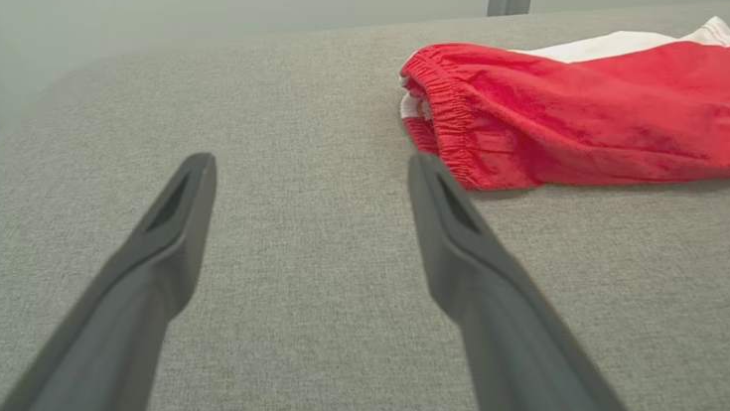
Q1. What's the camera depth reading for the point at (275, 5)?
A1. 30.2 inches

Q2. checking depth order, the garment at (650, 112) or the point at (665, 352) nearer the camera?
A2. the point at (665, 352)

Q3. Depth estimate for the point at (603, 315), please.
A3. 10.0 inches

